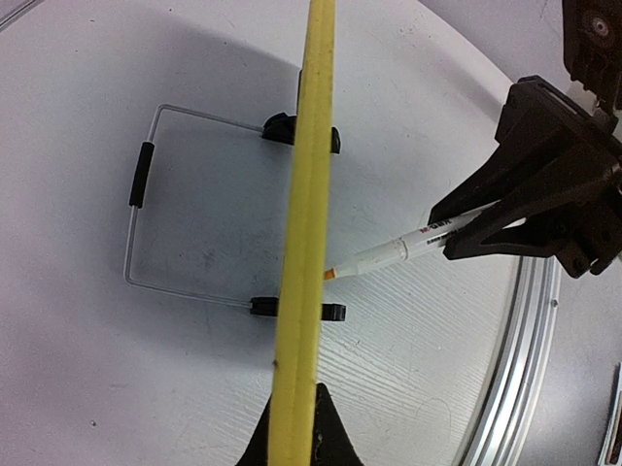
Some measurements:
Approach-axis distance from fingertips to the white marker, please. 4.5 cm
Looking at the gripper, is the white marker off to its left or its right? Right
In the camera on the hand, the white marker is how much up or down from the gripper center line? 2.9 cm up
